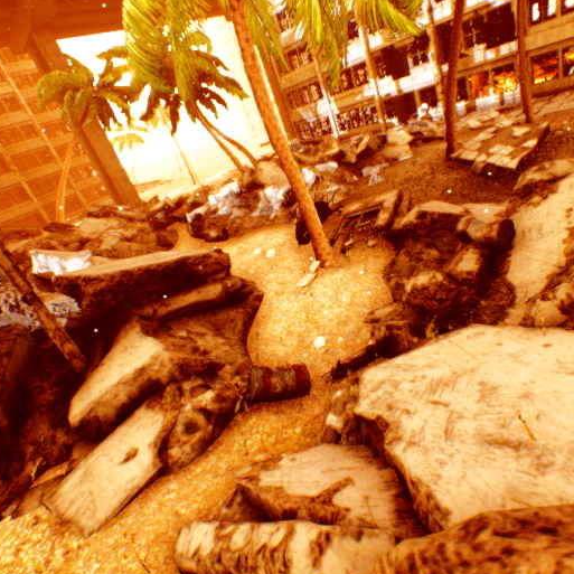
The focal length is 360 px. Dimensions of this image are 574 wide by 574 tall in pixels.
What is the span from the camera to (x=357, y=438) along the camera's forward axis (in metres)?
4.40

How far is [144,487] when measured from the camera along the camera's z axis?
190 inches

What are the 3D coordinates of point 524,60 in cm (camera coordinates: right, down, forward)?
(880, -838, 1230)

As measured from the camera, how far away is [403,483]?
336cm

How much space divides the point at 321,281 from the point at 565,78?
69.1ft

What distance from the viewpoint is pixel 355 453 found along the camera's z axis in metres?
4.15

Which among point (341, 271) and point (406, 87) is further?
point (406, 87)

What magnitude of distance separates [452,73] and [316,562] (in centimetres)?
1556

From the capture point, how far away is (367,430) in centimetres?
423

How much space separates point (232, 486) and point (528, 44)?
2572 centimetres

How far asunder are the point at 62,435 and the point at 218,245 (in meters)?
8.56

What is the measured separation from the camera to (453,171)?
44.2ft

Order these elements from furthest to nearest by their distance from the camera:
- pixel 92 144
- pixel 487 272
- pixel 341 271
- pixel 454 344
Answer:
1. pixel 92 144
2. pixel 341 271
3. pixel 487 272
4. pixel 454 344

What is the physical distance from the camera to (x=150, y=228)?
55.0 ft

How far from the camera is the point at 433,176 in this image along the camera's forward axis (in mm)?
13173

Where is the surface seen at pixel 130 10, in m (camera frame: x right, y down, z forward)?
(-2.21, -3.93, 4.96)

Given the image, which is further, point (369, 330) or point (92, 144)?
point (92, 144)

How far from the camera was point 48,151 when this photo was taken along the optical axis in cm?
4333

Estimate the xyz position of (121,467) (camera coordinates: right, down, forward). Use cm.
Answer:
(-216, 235, 500)

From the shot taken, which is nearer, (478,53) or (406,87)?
(478,53)

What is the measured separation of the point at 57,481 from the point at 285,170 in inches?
254

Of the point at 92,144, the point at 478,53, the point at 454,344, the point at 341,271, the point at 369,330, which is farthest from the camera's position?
the point at 92,144

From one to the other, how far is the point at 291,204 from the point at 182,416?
11108 millimetres
